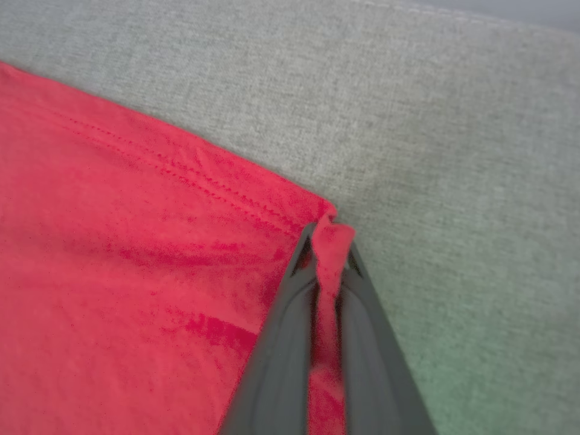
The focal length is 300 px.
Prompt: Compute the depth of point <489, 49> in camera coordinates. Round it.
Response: about 10 cm

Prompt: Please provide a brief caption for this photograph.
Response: Gripper pinching red fabric

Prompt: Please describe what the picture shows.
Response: The picture shows a dark two-fingered gripper pinching the corner of a stitched red cloth that lies on a plain grey surface.

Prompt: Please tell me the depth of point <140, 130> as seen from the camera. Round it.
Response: about 12 cm

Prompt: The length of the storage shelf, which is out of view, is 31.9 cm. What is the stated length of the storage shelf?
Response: The stated length of the storage shelf is 31.9 cm.

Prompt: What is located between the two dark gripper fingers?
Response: A fold of red fabric is held between the two gripper fingers.

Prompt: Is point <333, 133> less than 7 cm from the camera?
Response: no

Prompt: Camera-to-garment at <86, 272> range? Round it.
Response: about 12 cm

